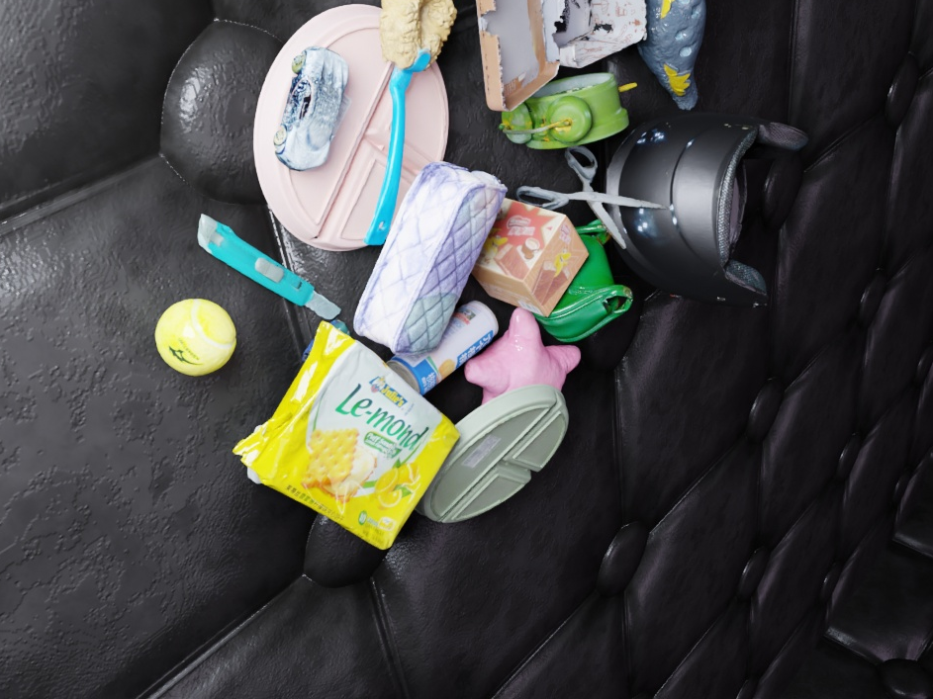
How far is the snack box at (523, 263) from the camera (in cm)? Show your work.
Opposite edges: (554, 210), (513, 305)
True size across the line of sight ≈ 11.8 cm
Apparent size = √((554 − 513)² + (305 − 210)²) = 103 px
Focal length ≈ 910 px
Distance from the camera = focal length × true size ÷ apparent size = 910 × 11.8 ÷ 103 = 104.3 cm
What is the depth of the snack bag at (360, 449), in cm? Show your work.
Opposite edges: (283, 396), (429, 486)
True size across the line of sight ≈ 17.3 cm
Apparent size = √((429 − 283)² + (486 − 396)²) = 172 px
Distance from the camera = focal length × true size ÷ apparent size = 910 × 17.3 ÷ 172 = 91.5 cm
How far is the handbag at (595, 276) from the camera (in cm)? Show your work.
Opposite edges: (604, 226), (552, 337)
True size across the line of sight ≈ 14.6 cm
Apparent size = √((604 − 552)² + (337 − 226)²) = 123 px
Distance from the camera = focal length × true size ÷ apparent size = 910 × 14.6 ÷ 123 = 108.0 cm
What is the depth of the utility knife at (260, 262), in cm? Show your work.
Opposite edges: (197, 226), (337, 319)
True size across the line of sight ≈ 15.5 cm
Apparent size = √((337 − 197)² + (319 − 226)²) = 168 px
Distance from the camera = focal length × true size ÷ apparent size = 910 × 15.5 ÷ 168 = 84.0 cm
